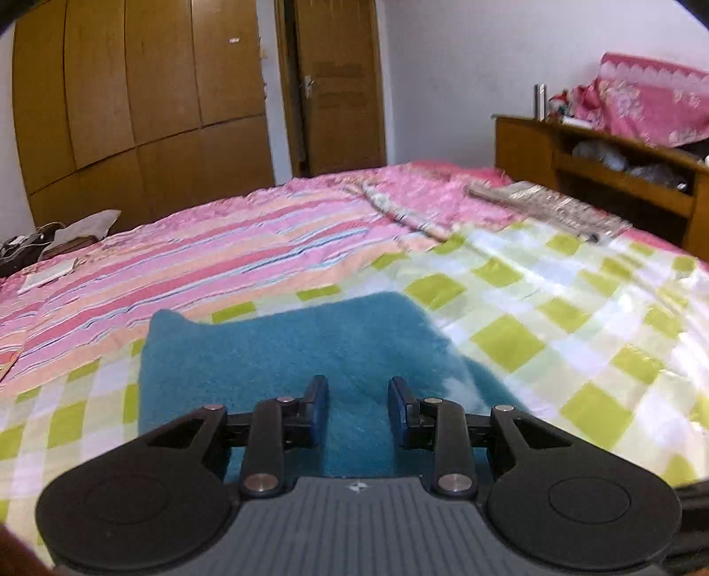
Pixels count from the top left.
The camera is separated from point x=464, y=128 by 1.99 m.
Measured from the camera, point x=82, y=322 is 0.41 m away.
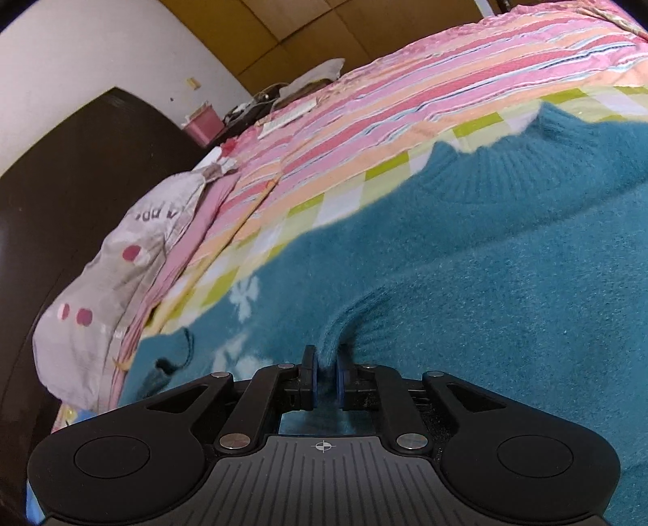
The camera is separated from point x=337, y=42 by 1.45 m.
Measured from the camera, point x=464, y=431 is 0.06 m away.
